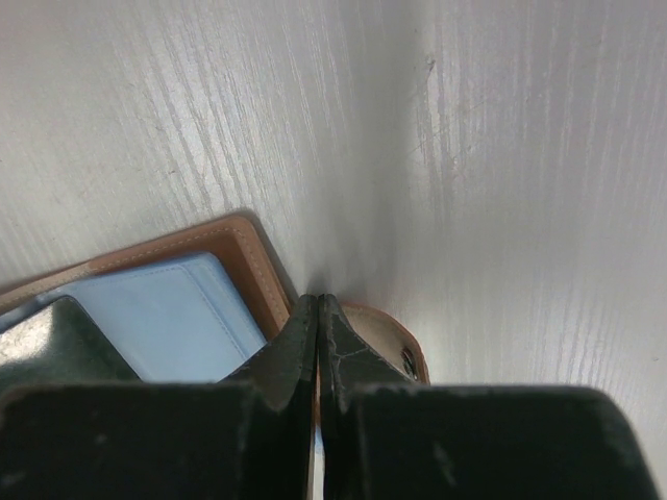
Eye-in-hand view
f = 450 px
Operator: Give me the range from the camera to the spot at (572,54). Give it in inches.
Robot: 4.3 in
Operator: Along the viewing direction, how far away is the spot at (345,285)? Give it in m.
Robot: 0.147 m
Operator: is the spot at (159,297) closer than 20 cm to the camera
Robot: Yes
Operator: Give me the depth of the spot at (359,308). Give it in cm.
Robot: 15.0 cm
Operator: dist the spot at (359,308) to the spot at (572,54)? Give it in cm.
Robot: 9.2 cm
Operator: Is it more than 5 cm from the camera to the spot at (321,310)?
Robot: Yes
